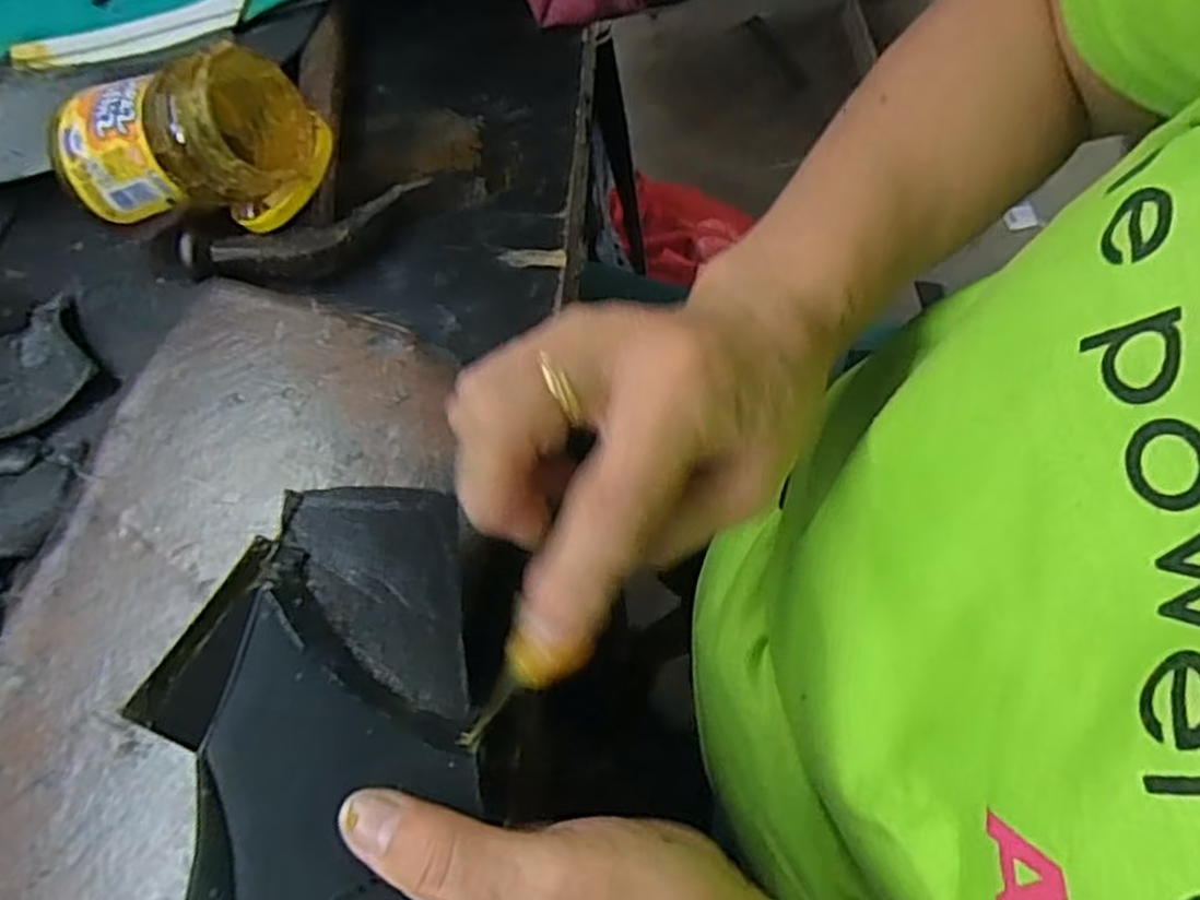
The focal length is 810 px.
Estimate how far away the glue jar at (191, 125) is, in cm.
35.2
